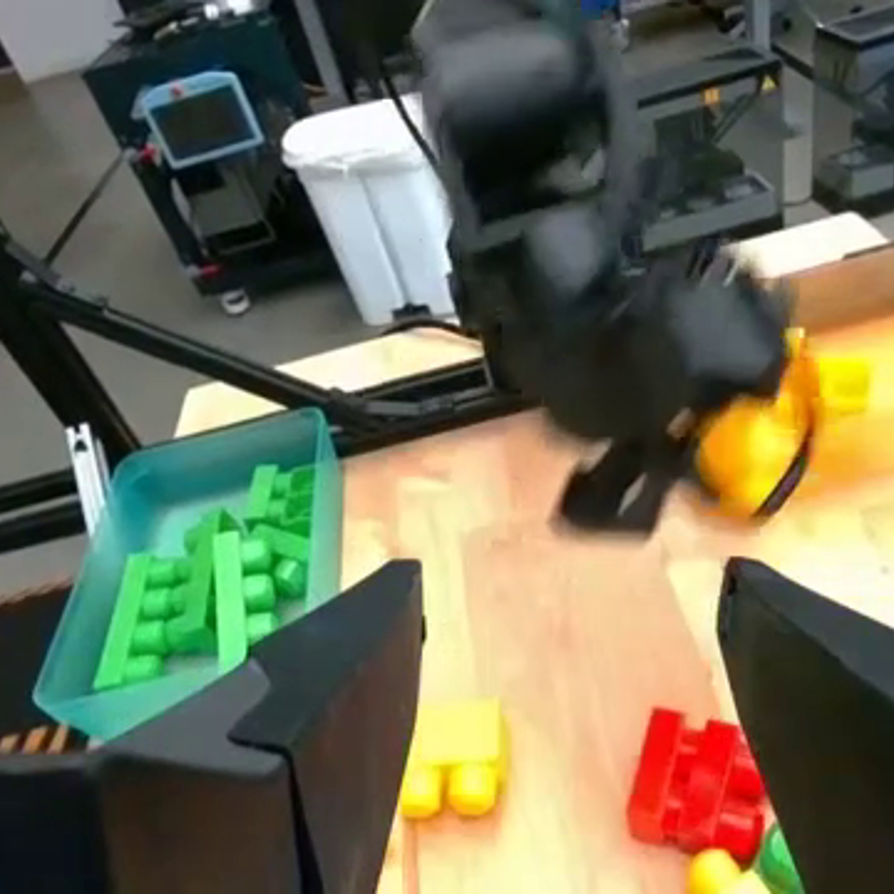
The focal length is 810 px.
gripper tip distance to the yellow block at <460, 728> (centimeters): 38.6
